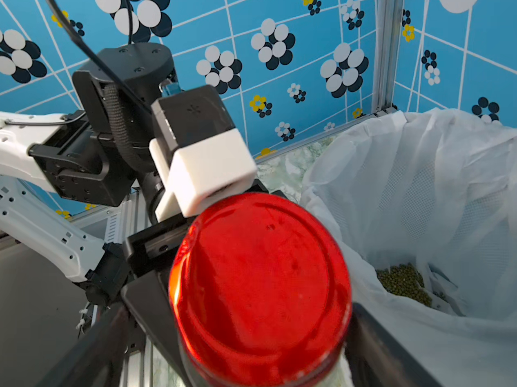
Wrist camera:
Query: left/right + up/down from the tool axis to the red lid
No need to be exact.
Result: right: 1 cm / up: 2 cm
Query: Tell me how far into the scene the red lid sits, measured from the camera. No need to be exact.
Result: 8 cm
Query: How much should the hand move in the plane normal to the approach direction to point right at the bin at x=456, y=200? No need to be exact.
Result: right: 29 cm / down: 11 cm
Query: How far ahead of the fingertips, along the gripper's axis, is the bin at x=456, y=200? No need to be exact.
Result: 23 cm
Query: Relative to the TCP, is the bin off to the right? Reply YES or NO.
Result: YES
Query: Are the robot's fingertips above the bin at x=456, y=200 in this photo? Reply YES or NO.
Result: NO
